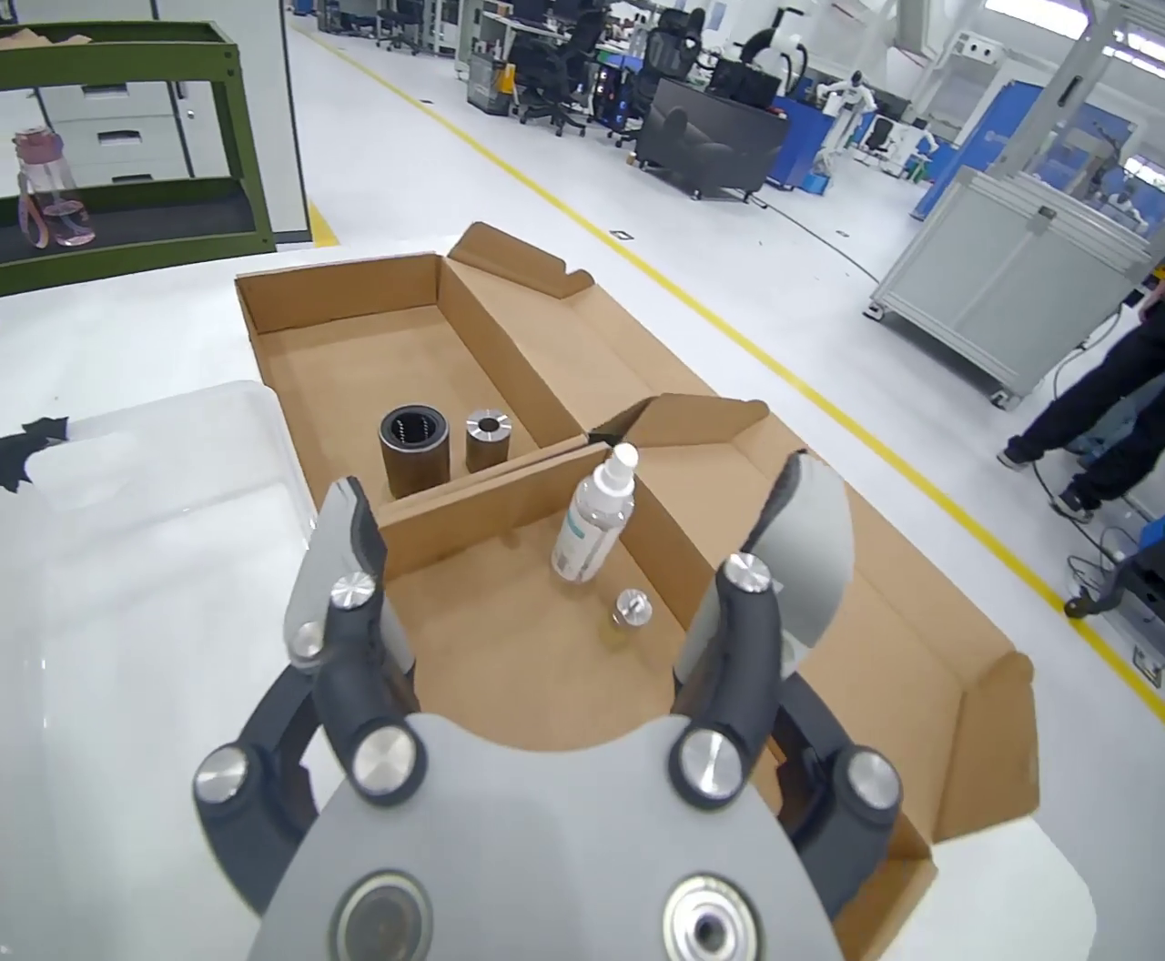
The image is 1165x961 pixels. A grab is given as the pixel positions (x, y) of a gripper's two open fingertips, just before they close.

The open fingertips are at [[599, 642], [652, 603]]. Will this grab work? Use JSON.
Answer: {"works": true}

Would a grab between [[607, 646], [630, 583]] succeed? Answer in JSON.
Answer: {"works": false, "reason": "blocked"}

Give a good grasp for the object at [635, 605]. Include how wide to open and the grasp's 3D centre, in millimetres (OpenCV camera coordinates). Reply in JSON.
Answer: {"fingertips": [[590, 637], [653, 602]], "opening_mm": 59, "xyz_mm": [44, 115, 317]}

